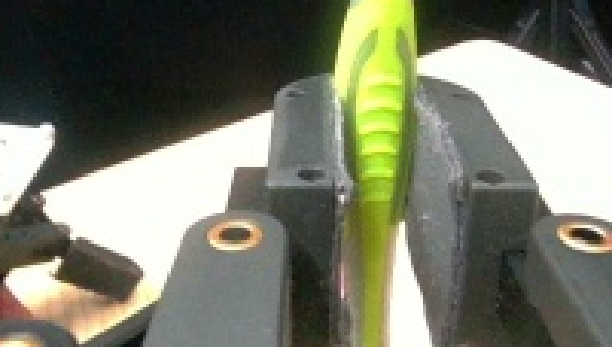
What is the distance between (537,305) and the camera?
73 mm

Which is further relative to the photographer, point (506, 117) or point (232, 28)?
point (232, 28)

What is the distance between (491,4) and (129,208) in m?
1.21

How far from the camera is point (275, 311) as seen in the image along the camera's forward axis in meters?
0.06

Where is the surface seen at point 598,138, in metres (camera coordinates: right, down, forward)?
(0.183, -0.022, 0.414)

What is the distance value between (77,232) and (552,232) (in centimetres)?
38.7

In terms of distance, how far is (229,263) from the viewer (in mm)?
68

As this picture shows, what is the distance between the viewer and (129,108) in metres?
1.15

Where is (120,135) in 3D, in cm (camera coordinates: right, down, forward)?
(-32.5, -6.8, 115.8)

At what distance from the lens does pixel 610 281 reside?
6.5cm

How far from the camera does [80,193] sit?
0.46 m

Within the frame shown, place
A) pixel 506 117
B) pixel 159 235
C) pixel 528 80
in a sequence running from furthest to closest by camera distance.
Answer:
1. pixel 528 80
2. pixel 506 117
3. pixel 159 235

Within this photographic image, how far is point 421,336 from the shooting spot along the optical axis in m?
0.31

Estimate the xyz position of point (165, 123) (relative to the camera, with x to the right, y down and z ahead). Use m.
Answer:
(-0.252, -0.091, 1.187)

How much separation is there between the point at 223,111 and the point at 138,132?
16.0cm

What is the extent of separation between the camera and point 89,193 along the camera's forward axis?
1.499ft

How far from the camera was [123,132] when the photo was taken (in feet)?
3.81

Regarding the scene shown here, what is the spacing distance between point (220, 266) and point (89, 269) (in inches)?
11.48

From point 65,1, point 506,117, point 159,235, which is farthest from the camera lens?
point 65,1

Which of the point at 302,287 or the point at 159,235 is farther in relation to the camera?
the point at 159,235

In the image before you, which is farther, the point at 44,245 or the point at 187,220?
the point at 187,220

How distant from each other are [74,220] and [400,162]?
37.5 cm
